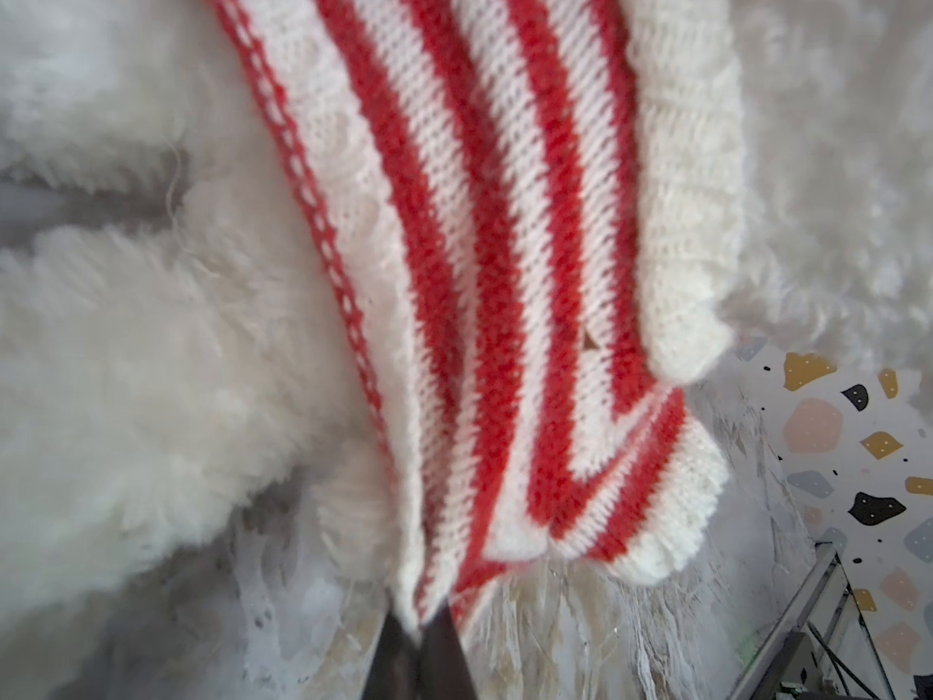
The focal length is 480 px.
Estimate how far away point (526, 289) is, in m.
0.081
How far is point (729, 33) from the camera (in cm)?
7.6
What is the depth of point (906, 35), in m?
0.067
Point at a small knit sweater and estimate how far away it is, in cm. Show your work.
Location: (492, 60)
Endpoints: (325, 271), (740, 131)
Size in pixels = √((740 − 325)² + (271 − 131)²) = 438 px
Actual size ≈ 7.1 cm
Depth = focal length × actual size ÷ size in pixels = 480 × 7.1 ÷ 438 = 7.8 cm
